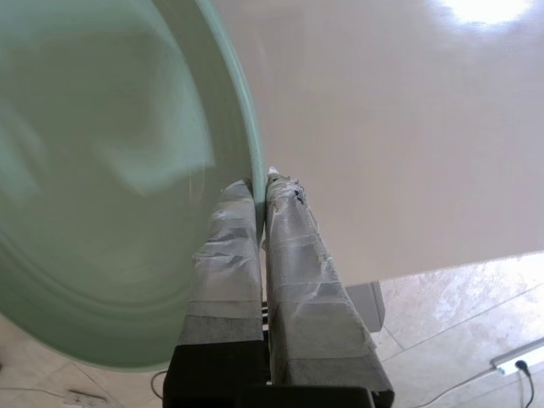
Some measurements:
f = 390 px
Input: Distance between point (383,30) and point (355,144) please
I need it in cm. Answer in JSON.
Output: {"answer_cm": 5.2}
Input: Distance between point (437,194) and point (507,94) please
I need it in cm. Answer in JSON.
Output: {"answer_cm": 5.4}
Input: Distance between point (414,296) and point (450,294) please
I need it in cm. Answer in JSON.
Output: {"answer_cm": 11.5}
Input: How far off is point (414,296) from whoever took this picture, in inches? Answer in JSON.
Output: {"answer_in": 54.1}
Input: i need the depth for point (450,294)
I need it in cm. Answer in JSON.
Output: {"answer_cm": 137.1}
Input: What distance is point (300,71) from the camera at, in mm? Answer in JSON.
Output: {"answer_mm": 188}
